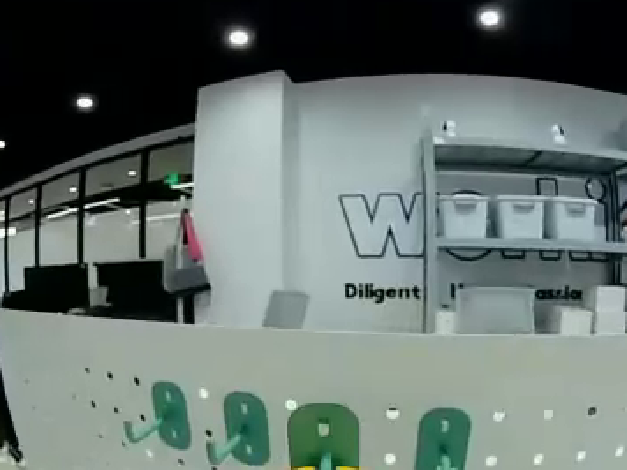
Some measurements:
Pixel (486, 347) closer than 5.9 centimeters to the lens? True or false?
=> false
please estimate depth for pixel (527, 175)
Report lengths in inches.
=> ~91.7 inches
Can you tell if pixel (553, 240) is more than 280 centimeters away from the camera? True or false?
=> false
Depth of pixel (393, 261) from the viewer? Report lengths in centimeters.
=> ~255.2 centimeters
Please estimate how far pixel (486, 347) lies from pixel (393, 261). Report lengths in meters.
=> ~2.456 meters
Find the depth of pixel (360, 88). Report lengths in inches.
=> ~106.6 inches
